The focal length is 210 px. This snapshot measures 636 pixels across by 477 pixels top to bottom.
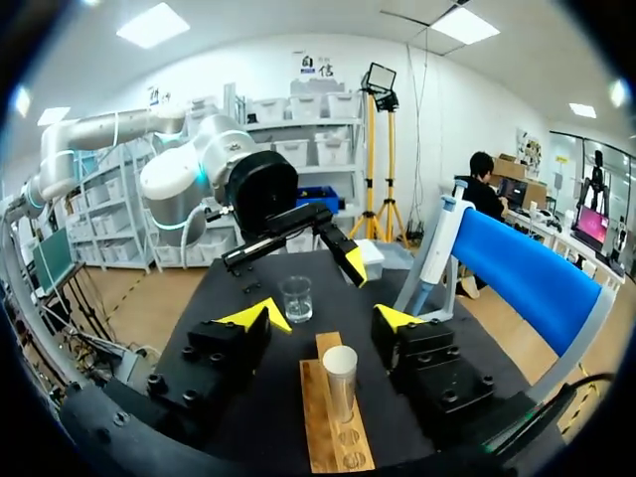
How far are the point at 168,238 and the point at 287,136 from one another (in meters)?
1.94

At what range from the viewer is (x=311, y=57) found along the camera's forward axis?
1739mm

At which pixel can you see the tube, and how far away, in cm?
[340, 382], 11.5 cm

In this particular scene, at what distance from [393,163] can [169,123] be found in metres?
1.89

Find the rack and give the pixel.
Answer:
(333,437)

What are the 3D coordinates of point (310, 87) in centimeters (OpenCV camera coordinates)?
(-12.7, -157.3, 189.0)

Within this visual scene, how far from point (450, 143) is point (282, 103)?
2.20m

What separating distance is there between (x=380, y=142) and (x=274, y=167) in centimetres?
232.9

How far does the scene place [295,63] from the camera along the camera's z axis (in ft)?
5.75

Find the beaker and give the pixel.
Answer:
[296, 299]

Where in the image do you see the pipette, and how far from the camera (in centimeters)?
(442, 249), 24.2 centimeters

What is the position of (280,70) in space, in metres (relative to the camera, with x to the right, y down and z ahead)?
(-0.457, -1.791, 1.769)

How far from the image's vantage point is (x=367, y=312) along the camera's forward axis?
17.20 inches

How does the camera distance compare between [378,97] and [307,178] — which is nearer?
[378,97]

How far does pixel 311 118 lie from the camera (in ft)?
5.30

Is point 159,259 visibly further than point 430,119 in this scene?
No

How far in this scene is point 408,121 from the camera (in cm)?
211.8

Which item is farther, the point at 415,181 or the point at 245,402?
the point at 415,181

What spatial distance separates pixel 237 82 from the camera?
175.9 cm

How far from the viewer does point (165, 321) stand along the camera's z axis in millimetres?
1249

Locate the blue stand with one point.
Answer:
(532, 273)

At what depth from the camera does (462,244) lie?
23.1cm
